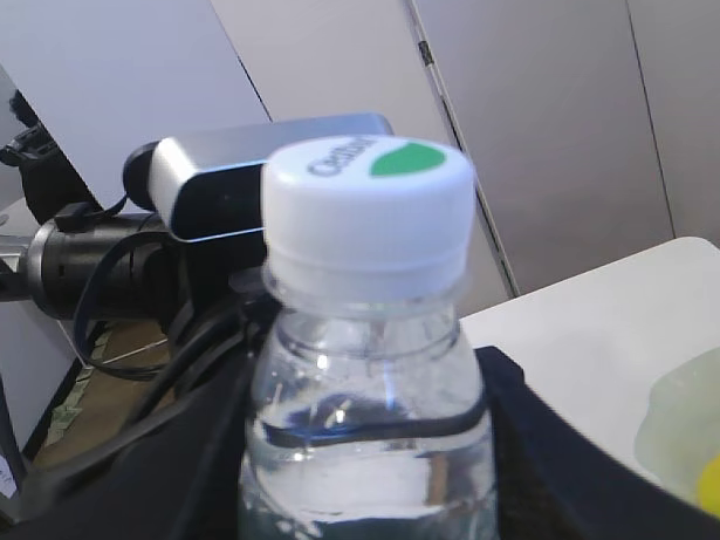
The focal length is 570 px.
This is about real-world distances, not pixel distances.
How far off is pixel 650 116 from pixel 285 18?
798 mm

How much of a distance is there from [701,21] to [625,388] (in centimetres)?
88.4

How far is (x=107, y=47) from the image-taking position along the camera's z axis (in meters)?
1.087

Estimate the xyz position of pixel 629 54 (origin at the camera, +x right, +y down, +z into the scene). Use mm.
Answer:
(551, -441, 1160)

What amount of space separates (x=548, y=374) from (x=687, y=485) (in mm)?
215

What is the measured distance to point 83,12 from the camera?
41.50 inches

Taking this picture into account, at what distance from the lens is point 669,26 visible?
1123 millimetres

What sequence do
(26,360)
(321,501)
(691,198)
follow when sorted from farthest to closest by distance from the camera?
(26,360), (691,198), (321,501)

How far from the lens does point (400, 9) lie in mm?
1046

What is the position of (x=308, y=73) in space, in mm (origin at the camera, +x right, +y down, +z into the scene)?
(-102, -391, 1130)

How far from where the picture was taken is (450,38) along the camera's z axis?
1.076 meters

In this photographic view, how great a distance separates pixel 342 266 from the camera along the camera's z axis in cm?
8.3

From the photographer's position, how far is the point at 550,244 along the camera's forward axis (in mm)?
1320

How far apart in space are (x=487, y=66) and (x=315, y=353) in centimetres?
113.2

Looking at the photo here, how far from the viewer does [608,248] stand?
135.4 cm

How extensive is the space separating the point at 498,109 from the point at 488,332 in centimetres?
56.9

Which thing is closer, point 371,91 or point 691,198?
point 371,91

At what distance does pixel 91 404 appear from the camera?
8.986ft

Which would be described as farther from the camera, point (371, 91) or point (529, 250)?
point (529, 250)

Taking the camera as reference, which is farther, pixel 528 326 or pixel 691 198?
pixel 691 198

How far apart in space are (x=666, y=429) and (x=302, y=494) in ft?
1.699

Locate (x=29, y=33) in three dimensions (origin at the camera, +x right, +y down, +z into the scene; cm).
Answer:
(-60.8, -43.6, 105.5)

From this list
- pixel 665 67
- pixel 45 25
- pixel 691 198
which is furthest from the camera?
pixel 691 198
